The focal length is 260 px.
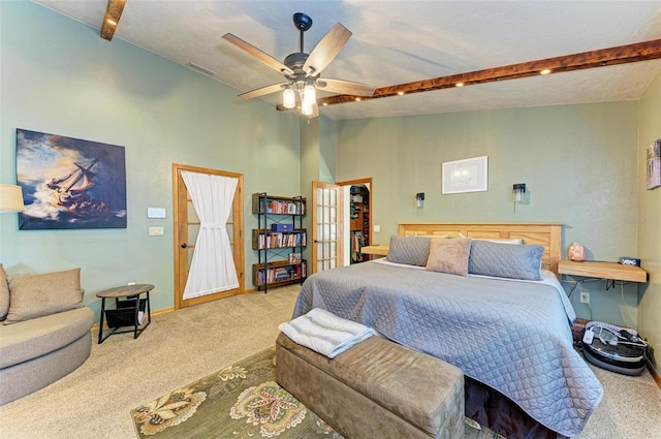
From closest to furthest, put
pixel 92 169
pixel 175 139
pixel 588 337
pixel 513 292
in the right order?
pixel 513 292 < pixel 588 337 < pixel 92 169 < pixel 175 139

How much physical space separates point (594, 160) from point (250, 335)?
14.1ft

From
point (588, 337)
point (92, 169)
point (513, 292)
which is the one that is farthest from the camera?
point (92, 169)

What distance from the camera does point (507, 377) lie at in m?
1.53

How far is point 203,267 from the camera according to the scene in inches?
160

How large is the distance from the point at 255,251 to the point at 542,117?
4.65m

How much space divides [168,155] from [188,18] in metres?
1.75

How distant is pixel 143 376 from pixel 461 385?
2.42 metres

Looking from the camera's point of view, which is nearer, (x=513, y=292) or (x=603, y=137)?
(x=513, y=292)

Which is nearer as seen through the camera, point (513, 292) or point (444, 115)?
point (513, 292)

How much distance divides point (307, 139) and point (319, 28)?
282cm

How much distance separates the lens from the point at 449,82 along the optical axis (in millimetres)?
2994

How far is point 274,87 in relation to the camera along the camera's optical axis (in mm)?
2646

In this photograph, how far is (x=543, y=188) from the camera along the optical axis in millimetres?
3201

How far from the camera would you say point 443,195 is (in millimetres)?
3973

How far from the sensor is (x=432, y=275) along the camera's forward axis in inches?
104

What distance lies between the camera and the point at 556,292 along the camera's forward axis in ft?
7.07

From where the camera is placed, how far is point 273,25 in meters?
2.58

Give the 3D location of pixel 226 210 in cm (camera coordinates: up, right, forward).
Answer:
(15, -173, 436)

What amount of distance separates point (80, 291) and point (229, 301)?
188 centimetres

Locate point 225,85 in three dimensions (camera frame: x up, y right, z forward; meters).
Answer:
(2.18, -1.70, 4.25)

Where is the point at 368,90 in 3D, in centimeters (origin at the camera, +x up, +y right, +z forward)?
(131, 38, 265)

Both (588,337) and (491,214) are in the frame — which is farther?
(491,214)
